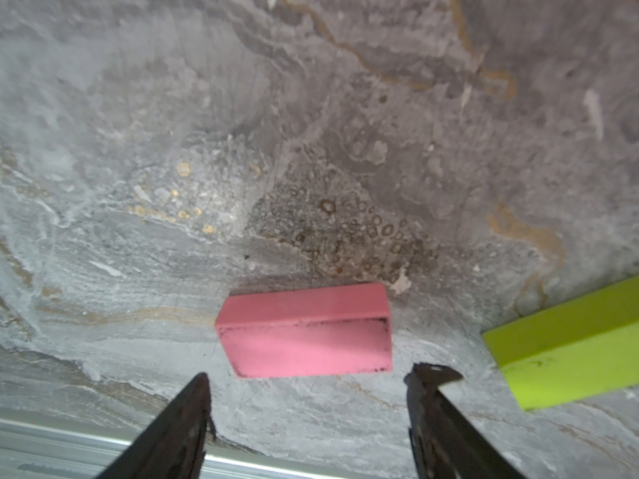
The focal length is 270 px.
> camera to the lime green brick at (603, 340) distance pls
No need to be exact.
I'd say 8 cm.
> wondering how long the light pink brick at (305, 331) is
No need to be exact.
6 cm.
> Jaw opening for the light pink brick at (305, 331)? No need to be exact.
About 3 cm across.
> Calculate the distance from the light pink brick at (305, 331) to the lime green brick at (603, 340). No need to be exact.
Around 9 cm.
